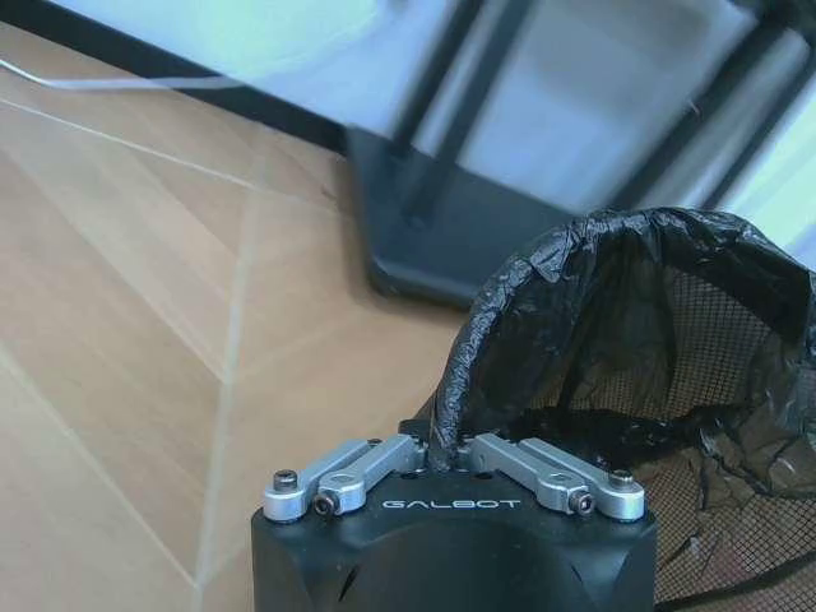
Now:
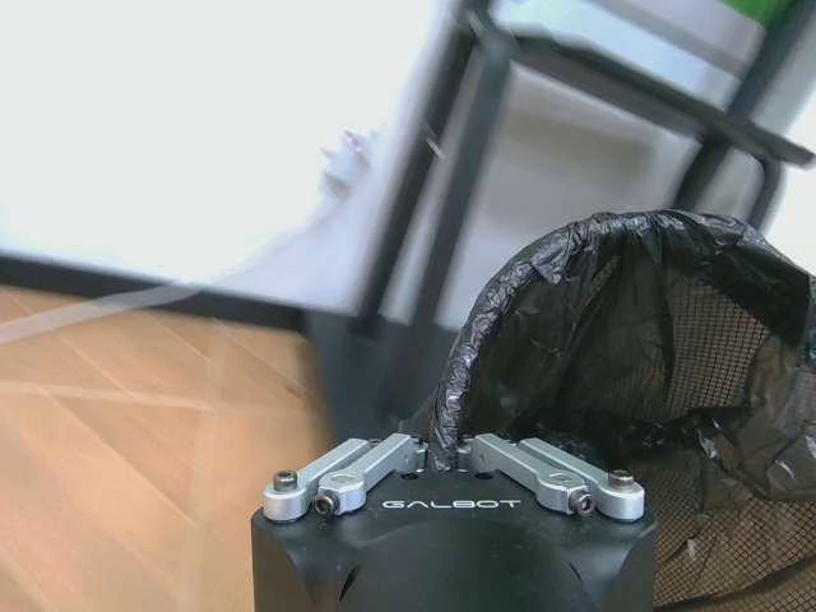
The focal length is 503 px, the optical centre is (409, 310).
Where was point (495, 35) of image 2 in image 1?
out of view
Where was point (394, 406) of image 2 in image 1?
[419, 210]
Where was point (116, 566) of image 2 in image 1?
[181, 276]
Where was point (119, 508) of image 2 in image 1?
[181, 238]
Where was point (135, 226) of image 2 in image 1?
[197, 6]
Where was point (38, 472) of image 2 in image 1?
[114, 198]
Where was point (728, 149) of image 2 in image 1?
[784, 28]
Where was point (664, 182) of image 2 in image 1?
[710, 61]
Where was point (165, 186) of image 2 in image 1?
out of view
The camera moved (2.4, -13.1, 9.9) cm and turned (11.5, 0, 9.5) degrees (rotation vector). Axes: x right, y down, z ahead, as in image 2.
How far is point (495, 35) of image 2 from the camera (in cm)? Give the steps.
Match in image 1: out of view, so can't triangulate
Estimated depth ≈ 57.2 cm
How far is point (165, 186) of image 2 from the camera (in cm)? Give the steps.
Match in image 1: out of view, so can't triangulate
Estimated depth ≈ 78.1 cm
